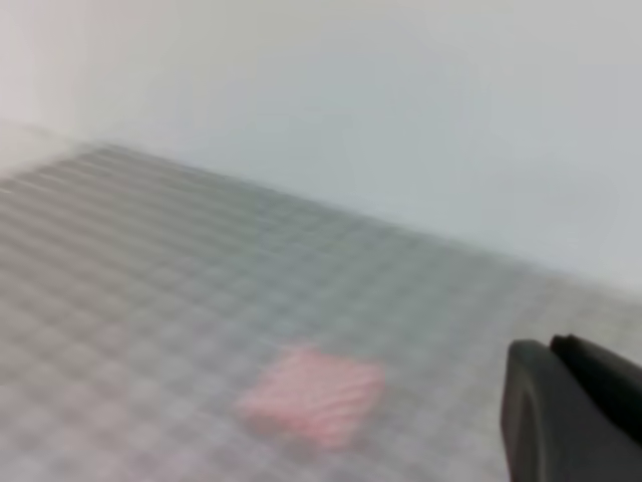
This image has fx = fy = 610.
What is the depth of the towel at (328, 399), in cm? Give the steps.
Real size ≈ 11.2 cm
Edges: (261, 375), (367, 413)
Apparent size = √((367 - 261)² + (413 - 375)²) = 113 px
Depth = focal length · real size / apparent size = 610 · 11.2 / 113 = 60.5 cm
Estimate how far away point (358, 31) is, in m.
0.797
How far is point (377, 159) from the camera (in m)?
0.857
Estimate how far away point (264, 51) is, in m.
0.885
